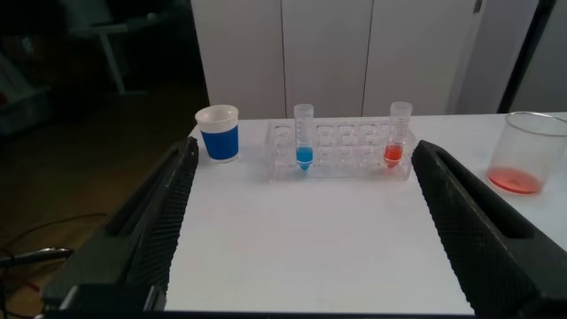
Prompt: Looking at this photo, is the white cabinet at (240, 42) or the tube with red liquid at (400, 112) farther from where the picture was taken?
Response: The white cabinet

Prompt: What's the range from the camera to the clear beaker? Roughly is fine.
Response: Approximately 396 mm

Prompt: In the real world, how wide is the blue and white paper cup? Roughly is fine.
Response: Approximately 63 mm

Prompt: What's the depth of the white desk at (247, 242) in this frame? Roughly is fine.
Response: Approximately 383 mm

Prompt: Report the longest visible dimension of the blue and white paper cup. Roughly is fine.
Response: Approximately 108 mm

